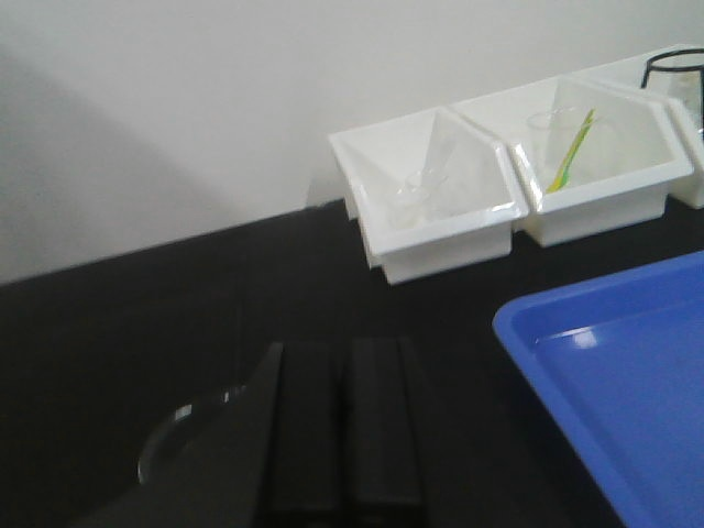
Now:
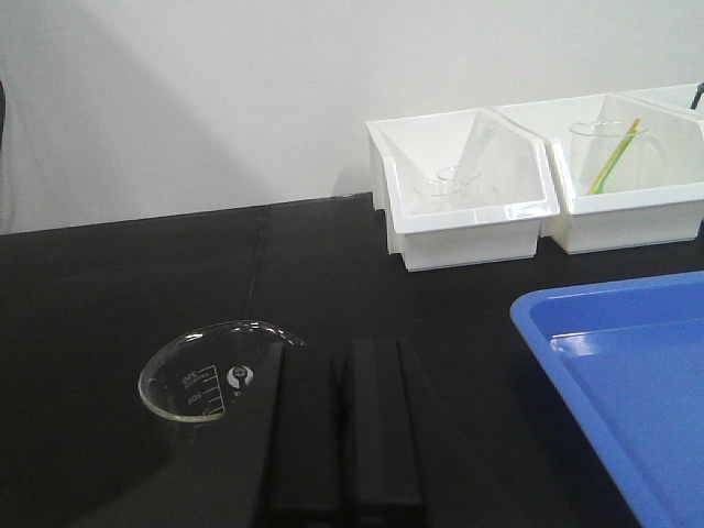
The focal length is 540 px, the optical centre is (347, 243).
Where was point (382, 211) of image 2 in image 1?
[356, 221]
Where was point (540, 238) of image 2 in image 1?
[514, 234]
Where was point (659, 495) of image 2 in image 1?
[650, 498]
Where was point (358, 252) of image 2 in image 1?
[338, 269]
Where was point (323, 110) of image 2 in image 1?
[285, 125]
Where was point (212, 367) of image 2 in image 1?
hidden
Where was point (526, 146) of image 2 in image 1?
[487, 151]
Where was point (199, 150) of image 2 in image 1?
[166, 180]
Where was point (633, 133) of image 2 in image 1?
[589, 123]
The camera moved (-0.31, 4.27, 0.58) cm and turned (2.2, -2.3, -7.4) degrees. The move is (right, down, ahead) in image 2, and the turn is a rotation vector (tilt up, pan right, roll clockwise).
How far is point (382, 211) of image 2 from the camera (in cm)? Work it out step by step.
Same point in image 1: (356, 221)
Lens distortion: small
Corrected for the turn = (356, 221) rotated by (-2.2, 2.3, 7.4) degrees = (379, 244)
Disparity in y = 244 - 211 = 33 px
Pixels from centre = 244 - 243 = 1 px
Depth = (focal length · move down - pixels from centre · move ahead) / disparity = (540 · 4.27 - 1 · 0.58) / 33 = (2305.8 - 0.58) / 33 = 2305.22 / 33 = 69.9 cm
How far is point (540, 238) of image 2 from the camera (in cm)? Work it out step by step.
Same point in image 1: (514, 234)
Lens distortion: small
Corrected for the turn = (514, 234) rotated by (-2.2, 2.3, 7.4) degrees = (537, 278)
Disparity in y = 278 - 238 = 40 px
Pixels from centre = 278 - 243 = 35 px
Depth = (focal length · move down - pixels from centre · move ahead) / disparity = (540 · 4.27 - 35 · 0.58) / 40 = (2305.8 - 20.3) / 40 = 2285.5 / 40 = 57.1 cm
